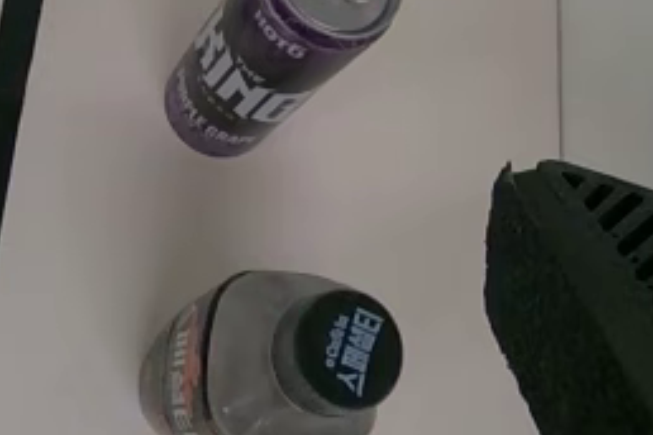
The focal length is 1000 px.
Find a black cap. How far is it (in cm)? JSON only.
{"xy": [350, 347], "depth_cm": 31.7}
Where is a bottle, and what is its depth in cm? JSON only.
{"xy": [277, 365], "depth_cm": 32.0}
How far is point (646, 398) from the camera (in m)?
0.08
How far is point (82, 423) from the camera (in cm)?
44.4
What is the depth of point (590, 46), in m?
0.57
